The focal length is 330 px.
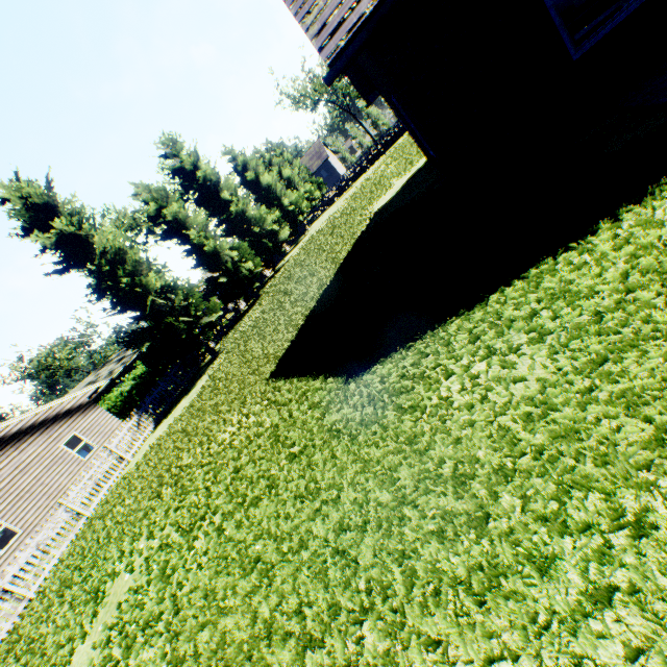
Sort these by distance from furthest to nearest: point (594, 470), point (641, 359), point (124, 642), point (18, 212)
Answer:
point (18, 212) > point (124, 642) > point (641, 359) > point (594, 470)

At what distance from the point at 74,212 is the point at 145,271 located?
3.97 metres

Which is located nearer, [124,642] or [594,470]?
[594,470]

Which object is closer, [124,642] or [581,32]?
[124,642]

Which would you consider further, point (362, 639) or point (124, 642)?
point (124, 642)

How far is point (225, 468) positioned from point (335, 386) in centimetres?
270

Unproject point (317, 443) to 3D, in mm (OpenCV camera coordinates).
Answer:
(-212, 1444, 4379)

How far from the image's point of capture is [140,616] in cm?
464

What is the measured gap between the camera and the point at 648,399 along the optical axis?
2098 millimetres

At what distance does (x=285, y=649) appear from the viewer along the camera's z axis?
8.77ft

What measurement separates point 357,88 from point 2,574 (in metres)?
20.1

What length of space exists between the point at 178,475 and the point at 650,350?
8.41 metres

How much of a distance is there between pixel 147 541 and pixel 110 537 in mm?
3051

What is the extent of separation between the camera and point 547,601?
177 cm

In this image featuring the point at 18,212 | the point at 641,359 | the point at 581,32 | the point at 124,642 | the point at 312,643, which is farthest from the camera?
the point at 18,212

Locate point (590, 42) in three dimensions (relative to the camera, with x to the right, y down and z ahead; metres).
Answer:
(3.70, -4.20, 4.81)

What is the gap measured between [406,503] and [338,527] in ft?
2.55

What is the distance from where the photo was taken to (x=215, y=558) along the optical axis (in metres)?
4.31

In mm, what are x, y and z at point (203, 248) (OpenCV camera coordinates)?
(-8991, -5886, 23109)

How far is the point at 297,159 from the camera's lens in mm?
60562

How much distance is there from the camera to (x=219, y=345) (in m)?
21.5

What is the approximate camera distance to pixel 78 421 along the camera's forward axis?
66.0ft

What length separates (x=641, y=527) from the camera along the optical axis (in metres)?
1.70
